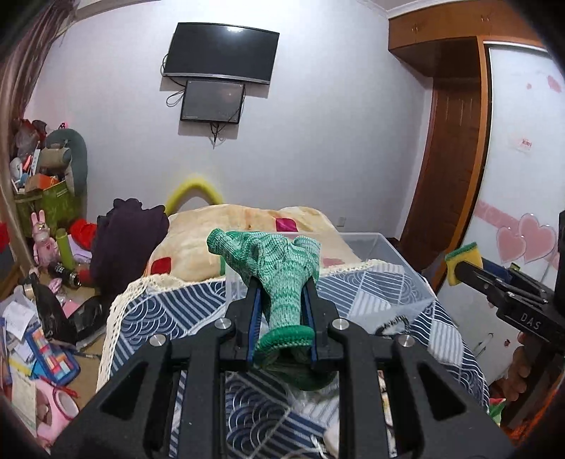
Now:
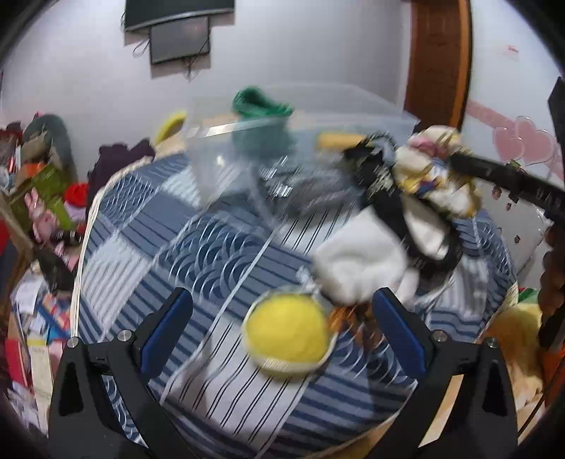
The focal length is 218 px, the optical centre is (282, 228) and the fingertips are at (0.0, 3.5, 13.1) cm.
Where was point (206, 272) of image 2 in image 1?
[236, 429]
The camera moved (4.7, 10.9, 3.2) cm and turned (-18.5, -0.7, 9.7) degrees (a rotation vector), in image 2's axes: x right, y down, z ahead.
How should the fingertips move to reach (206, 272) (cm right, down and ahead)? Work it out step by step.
Match in image 1: (236, 429)
Lens distortion: noticeable, but triangulation still works here
Without the rotation = (236, 429) rotated by (18.5, 0.7, -9.7) degrees = (270, 329)
Shift in x = 270 - 206 = 64 px
Pixels from centre = 270 - 282 = -12 px
Depth = (focal length * move right - pixels from centre * move ahead) / shift = (218 * 4.7 - (-12) * 3.2) / 64 = (1024.6 - (-38.4)) / 64 = 1063 / 64 = 16.6 cm
Right of the camera: about -6.2 cm
Down from the camera: about 3.6 cm
From the fingertips = (right, down, depth) - fingertips = (-6.2, 3.6, 16.6) - (0.0, 3.5, 13.1) = (-6.2, 0.1, 3.5) cm
Between the fingers? no
